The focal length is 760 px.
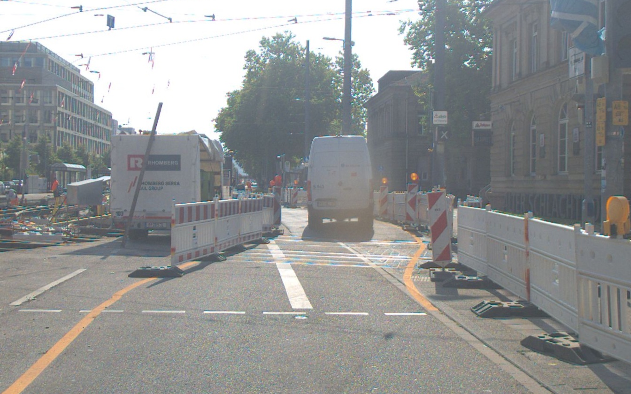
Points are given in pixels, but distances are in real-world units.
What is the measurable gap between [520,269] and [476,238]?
8.30 feet

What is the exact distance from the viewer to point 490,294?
396 inches

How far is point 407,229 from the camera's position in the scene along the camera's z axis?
71.6 feet

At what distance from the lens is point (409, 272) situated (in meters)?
12.4

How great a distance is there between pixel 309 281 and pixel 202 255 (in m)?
2.46

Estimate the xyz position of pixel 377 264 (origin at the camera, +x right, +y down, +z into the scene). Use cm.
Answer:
(110, 114, 1357)

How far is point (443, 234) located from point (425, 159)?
58.2 meters

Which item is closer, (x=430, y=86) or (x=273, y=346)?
(x=273, y=346)

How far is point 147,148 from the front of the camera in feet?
54.9

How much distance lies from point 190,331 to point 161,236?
12601 millimetres

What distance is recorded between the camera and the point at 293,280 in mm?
11262

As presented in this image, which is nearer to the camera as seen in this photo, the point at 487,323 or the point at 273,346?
the point at 273,346

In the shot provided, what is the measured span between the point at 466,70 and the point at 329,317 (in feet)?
181

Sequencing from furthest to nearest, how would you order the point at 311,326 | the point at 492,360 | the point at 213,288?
the point at 213,288 → the point at 311,326 → the point at 492,360

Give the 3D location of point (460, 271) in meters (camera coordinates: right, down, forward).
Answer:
(2.21, 1.08, 11.78)

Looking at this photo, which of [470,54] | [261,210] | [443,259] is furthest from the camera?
[470,54]

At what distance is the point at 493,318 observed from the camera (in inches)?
333

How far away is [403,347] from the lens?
23.0 feet

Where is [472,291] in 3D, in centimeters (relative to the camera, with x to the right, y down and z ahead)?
(210, 120, 1031)

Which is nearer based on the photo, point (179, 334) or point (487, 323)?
point (179, 334)

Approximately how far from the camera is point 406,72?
245ft

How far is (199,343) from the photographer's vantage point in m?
7.13

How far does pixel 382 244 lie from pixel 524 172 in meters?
18.9
